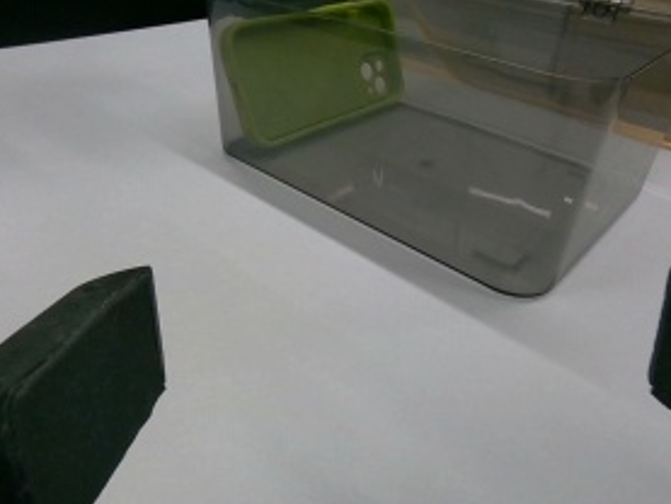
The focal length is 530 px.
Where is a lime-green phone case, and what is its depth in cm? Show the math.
Location: (313, 64)
Edges: (303, 12), (323, 127)
Size in pixels = √((323 - 303)² + (127 - 12)²) = 117 px
Actual size ≈ 5.3 cm
Depth = focal length · actual size / size in pixels = 530 · 5.3 / 117 = 24.0 cm
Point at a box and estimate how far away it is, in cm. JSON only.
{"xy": [442, 98], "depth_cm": 21.1}
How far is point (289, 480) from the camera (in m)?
0.158
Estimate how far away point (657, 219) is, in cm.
29.9
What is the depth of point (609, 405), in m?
0.188
